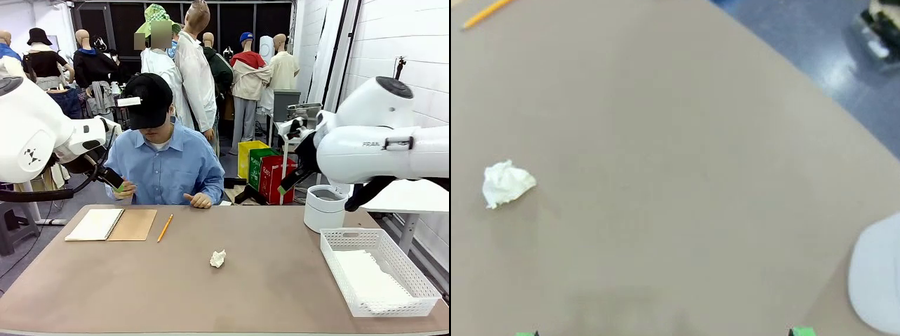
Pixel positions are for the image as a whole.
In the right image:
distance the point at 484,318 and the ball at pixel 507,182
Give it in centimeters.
~14.1 centimeters
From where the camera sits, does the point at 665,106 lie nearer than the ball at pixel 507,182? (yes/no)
no
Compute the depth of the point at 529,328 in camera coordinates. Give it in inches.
~15.2 inches
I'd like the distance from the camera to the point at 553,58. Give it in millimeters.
~498 millimeters
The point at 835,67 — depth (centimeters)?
~172.9 centimeters
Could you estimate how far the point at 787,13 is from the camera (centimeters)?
~179.3 centimeters
